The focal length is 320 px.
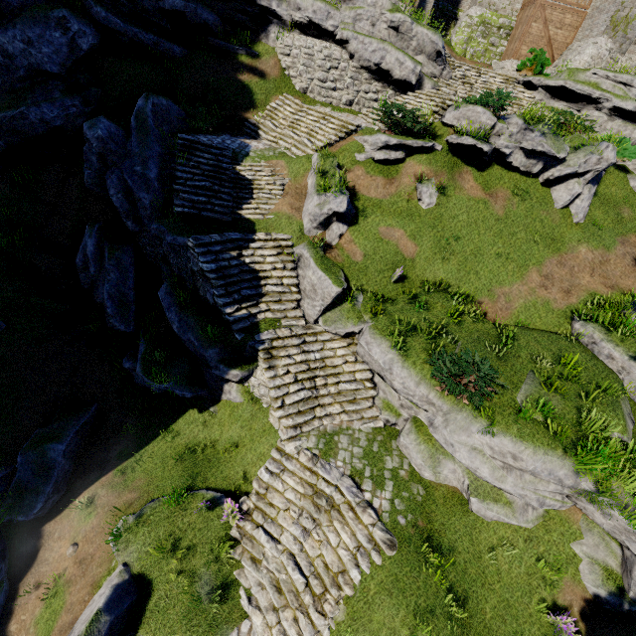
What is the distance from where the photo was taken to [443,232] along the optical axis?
1396 centimetres

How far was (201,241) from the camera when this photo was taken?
11266mm

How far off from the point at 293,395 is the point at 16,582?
932 cm

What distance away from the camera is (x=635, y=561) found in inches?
291

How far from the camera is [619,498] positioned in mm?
7414

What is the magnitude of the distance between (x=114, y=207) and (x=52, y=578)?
13.1 meters

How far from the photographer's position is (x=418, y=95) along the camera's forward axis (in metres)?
17.3

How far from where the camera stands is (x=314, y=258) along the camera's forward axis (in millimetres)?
12375

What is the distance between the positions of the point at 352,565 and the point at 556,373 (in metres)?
8.02

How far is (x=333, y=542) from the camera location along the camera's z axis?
28.0 feet

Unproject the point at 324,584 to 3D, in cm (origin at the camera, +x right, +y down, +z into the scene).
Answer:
(17, 689, 821)

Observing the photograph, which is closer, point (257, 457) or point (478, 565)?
point (478, 565)

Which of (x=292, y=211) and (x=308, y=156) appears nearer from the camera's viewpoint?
(x=292, y=211)

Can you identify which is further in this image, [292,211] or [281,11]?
[281,11]

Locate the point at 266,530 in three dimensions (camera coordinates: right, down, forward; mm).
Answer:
(-1460, 6052, 9070)

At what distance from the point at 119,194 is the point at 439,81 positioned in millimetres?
18484

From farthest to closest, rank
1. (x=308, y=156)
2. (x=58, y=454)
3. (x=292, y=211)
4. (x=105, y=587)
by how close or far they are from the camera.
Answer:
(x=308, y=156)
(x=292, y=211)
(x=58, y=454)
(x=105, y=587)

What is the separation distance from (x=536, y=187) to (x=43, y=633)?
23.5 metres

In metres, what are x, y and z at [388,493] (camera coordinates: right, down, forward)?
(2.06, 5.16, 9.36)

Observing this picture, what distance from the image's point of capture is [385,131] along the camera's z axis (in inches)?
599

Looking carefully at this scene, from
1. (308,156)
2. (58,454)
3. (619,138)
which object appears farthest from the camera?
(619,138)

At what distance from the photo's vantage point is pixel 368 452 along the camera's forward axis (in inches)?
404

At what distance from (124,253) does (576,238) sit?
1980cm
